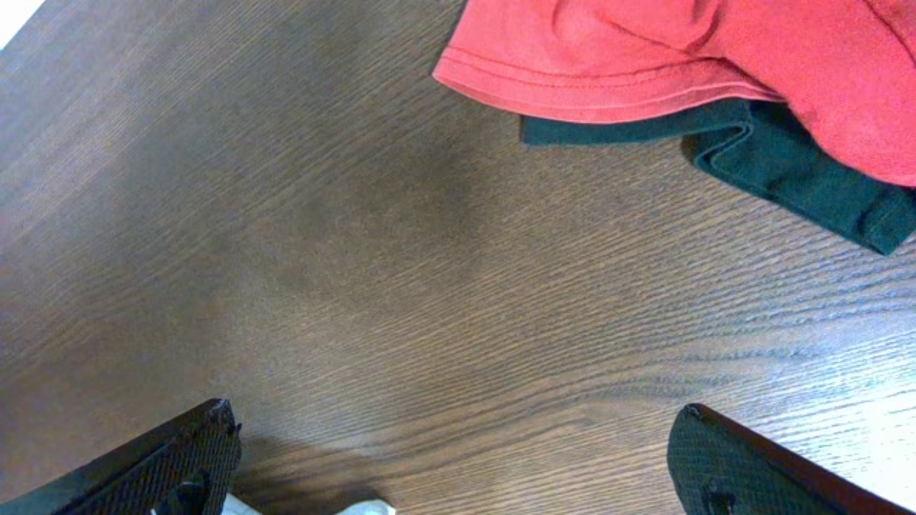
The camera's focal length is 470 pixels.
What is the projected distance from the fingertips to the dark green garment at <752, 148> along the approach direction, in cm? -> roughly 11.8 cm
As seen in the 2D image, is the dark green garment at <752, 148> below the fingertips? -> no
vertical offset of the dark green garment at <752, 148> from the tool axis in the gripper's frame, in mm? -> 33 mm up
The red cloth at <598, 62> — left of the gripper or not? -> no
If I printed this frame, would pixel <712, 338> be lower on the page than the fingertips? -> no
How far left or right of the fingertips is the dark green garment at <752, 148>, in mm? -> 121 mm right
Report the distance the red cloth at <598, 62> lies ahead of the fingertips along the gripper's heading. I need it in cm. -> roughly 15.4 cm
